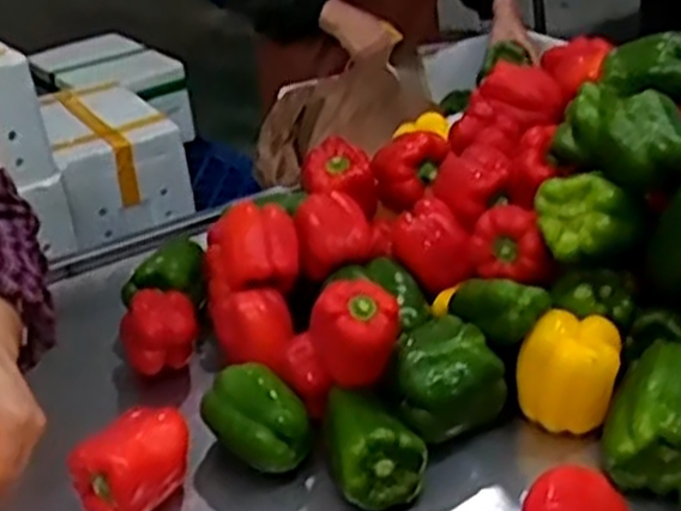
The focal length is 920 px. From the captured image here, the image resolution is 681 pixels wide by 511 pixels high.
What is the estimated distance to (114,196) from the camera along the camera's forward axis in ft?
7.949

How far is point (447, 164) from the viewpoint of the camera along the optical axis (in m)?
0.990

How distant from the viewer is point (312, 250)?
0.956 m

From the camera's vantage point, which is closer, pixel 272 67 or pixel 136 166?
pixel 272 67

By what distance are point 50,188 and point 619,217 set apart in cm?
176.2

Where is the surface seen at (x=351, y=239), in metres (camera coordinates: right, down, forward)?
(0.012, -0.017, 0.963)

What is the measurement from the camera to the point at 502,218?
89.0cm

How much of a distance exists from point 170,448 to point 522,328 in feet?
1.067

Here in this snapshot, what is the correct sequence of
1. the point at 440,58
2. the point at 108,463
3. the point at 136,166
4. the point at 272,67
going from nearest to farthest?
the point at 108,463
the point at 440,58
the point at 272,67
the point at 136,166

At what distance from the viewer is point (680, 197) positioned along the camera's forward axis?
0.800m

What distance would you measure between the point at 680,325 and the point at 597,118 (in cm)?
22.0

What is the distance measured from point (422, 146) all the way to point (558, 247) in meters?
0.236

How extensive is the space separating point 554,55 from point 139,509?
2.542 feet

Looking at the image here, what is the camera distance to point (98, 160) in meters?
2.369

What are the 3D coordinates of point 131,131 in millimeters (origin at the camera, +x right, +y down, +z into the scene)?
(-549, -325, 2427)

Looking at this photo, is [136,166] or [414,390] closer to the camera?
[414,390]

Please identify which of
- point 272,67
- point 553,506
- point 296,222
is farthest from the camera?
point 272,67

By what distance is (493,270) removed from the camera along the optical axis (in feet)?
2.954

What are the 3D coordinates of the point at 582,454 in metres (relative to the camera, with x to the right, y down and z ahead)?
(0.221, 0.181, 0.830)

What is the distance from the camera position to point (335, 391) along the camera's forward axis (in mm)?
833

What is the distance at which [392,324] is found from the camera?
79.4 cm

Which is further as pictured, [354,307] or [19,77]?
[19,77]

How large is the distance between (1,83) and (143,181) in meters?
0.469
